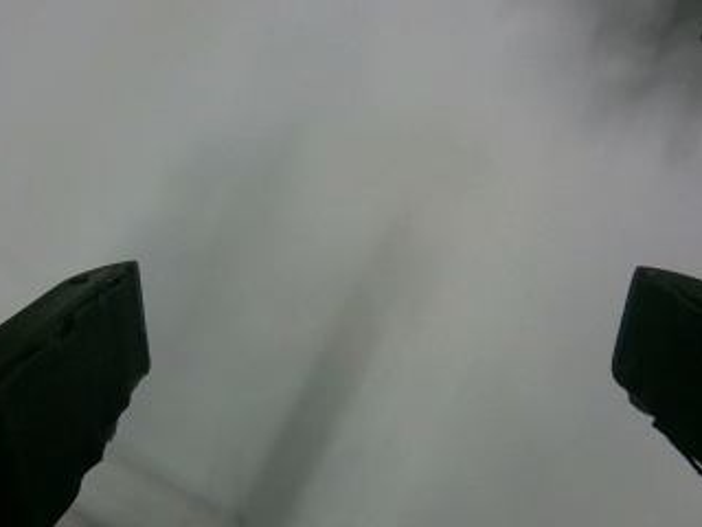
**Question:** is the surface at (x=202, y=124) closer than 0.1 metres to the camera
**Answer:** no

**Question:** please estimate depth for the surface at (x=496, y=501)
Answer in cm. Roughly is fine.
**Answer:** The camera is 21 centimetres from the surface at (x=496, y=501).

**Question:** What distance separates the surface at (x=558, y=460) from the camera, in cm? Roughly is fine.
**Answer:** Its depth is about 21 centimetres.

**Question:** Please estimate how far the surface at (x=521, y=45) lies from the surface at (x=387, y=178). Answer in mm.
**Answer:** It comes to 117 millimetres.

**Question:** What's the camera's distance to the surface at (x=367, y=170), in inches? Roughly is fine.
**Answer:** Looks like 10 inches.

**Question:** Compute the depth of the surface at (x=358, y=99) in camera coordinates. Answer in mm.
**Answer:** Depth: 258 millimetres.

